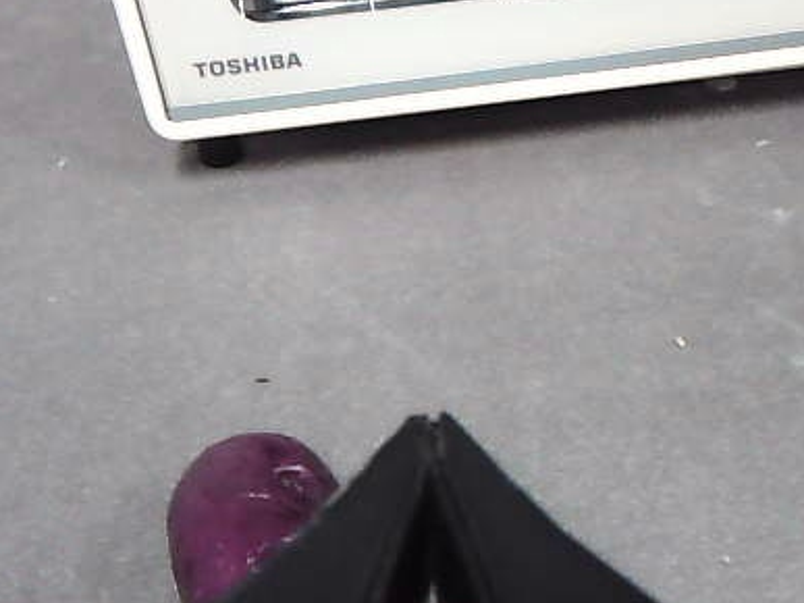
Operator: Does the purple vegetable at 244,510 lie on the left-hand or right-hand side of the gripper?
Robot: left
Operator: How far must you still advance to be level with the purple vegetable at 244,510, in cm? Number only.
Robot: 7.2
